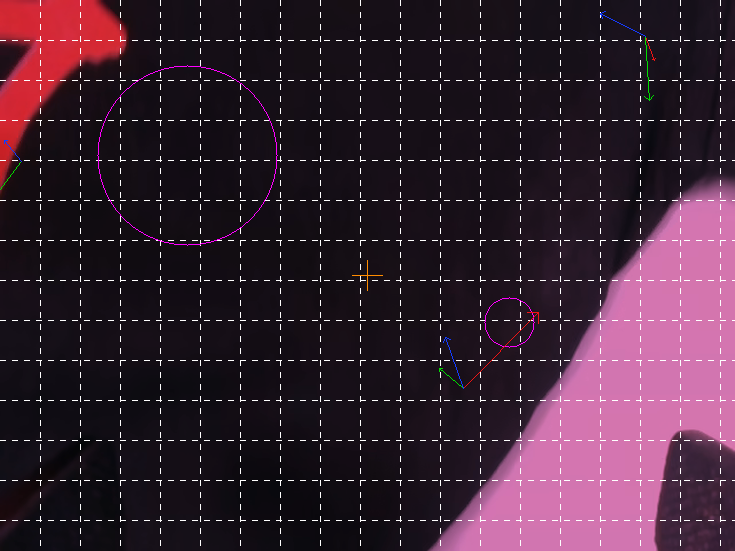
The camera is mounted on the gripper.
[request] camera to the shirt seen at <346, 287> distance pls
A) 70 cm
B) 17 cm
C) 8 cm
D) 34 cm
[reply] B) 17 cm
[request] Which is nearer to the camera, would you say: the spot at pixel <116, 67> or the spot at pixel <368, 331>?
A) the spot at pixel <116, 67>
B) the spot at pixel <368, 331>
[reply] A) the spot at pixel <116, 67>
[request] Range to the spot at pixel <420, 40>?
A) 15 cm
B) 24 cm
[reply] A) 15 cm
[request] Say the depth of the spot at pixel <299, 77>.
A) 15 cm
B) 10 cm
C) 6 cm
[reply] A) 15 cm
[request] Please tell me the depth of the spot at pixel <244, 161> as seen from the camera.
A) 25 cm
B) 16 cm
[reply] B) 16 cm
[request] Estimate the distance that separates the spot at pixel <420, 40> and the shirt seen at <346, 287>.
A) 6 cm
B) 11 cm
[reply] A) 6 cm
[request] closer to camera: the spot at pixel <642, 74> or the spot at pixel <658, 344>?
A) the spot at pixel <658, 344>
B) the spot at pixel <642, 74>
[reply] B) the spot at pixel <642, 74>
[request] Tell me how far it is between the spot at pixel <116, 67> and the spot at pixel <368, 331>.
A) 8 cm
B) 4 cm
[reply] A) 8 cm
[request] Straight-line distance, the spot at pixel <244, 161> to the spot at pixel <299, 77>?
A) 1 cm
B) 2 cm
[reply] B) 2 cm
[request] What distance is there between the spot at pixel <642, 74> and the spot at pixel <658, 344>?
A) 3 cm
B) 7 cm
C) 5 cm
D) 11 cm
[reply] B) 7 cm
